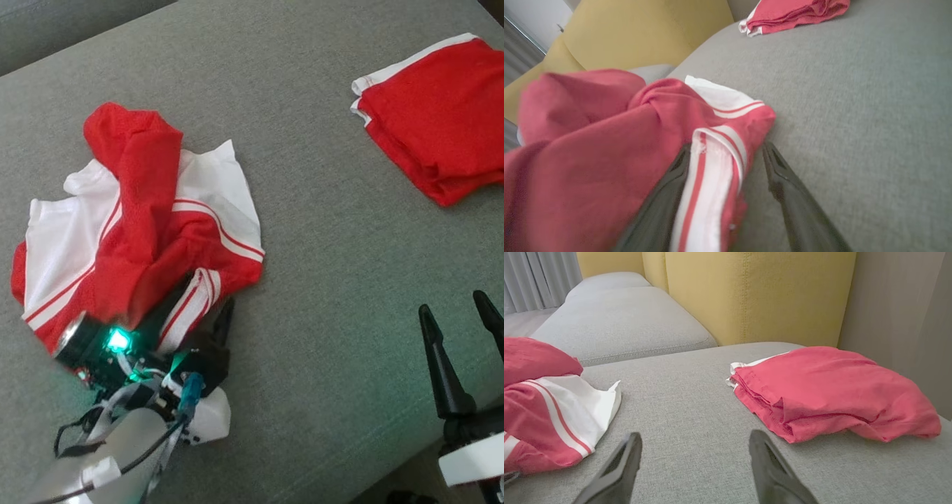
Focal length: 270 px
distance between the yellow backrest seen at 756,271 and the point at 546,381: 51.8 centimetres
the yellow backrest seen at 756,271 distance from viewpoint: 64.7 centimetres
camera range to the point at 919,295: 62.0 centimetres
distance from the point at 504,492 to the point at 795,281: 66.7 centimetres
